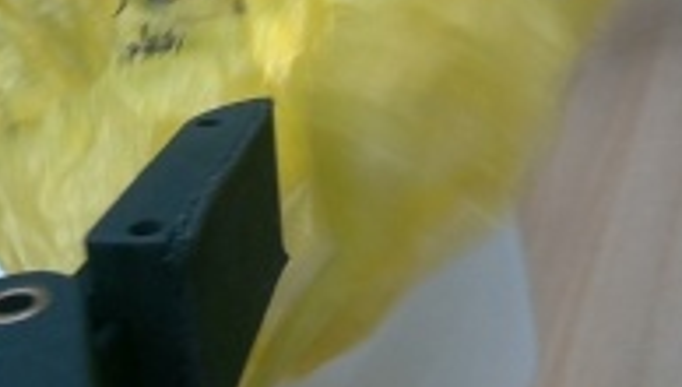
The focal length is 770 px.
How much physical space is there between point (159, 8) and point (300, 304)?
72mm

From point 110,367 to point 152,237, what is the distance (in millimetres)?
12

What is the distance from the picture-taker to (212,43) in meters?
0.15

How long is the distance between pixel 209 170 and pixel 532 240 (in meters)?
0.24

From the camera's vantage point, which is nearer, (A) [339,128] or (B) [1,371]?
(B) [1,371]

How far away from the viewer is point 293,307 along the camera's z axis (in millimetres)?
123

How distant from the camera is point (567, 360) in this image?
258 mm

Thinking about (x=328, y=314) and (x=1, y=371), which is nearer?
(x=1, y=371)

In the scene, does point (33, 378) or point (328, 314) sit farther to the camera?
point (328, 314)

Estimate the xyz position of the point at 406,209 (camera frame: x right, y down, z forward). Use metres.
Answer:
(0.011, 0.002, 0.120)

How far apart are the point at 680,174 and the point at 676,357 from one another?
0.09m

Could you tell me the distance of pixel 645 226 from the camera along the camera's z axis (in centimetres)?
28.9

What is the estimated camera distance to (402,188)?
118mm

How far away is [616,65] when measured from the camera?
367mm

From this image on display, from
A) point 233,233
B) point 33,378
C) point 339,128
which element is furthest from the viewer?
point 339,128

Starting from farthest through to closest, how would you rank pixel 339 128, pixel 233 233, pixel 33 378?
pixel 339 128
pixel 233 233
pixel 33 378

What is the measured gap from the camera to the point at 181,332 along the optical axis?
75 mm

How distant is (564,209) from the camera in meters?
0.31

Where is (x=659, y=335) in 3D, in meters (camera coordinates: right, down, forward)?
(0.109, 0.049, 0.253)

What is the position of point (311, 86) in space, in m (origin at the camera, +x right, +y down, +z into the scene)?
(-0.004, -0.016, 0.116)

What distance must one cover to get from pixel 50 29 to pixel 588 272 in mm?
201

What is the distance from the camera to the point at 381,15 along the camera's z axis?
0.12 metres

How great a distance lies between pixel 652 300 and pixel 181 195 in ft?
0.74
